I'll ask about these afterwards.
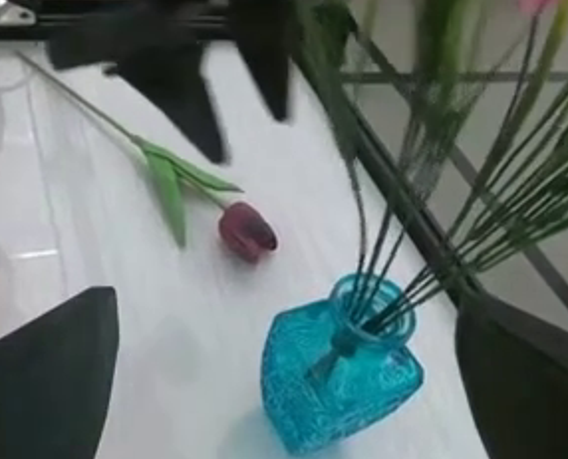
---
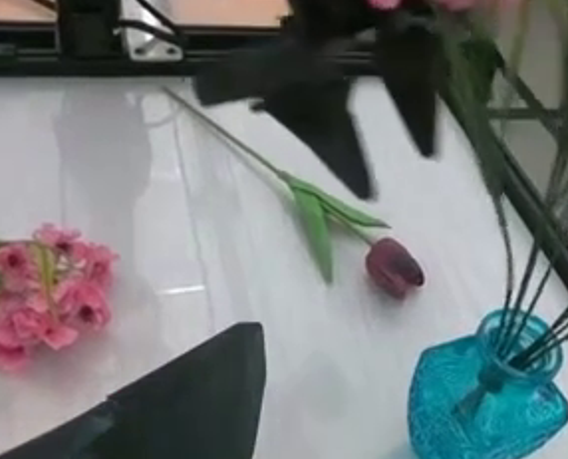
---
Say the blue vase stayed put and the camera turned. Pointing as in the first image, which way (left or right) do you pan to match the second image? Left.
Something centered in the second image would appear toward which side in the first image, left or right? Left.
